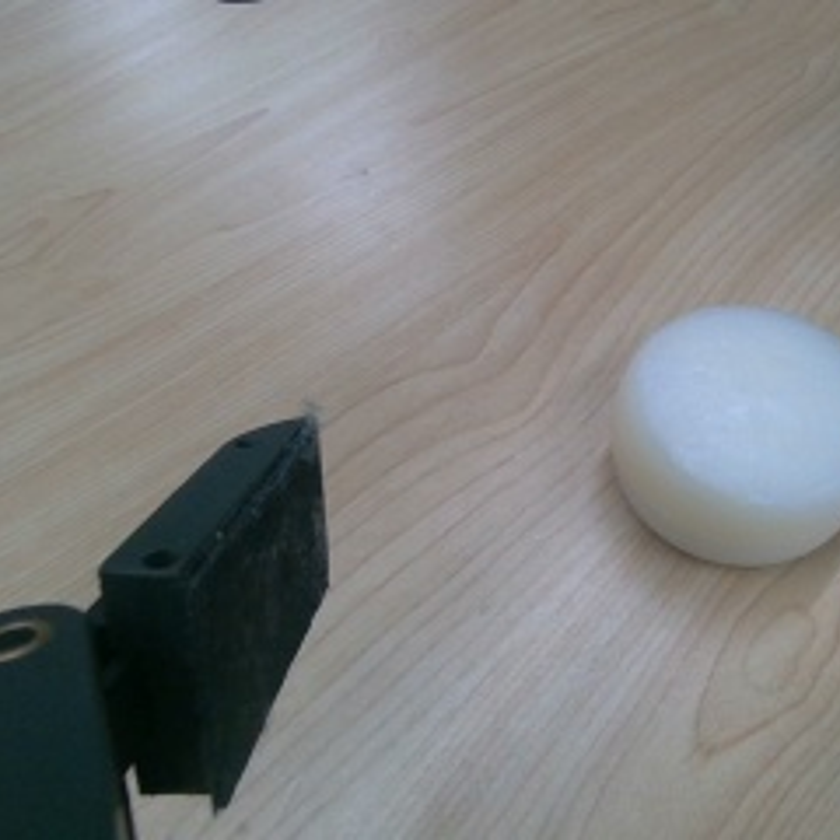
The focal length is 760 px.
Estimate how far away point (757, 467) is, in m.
0.172
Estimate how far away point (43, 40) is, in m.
0.350
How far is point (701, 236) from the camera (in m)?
0.268
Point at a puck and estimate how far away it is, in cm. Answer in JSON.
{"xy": [743, 432], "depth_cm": 17.5}
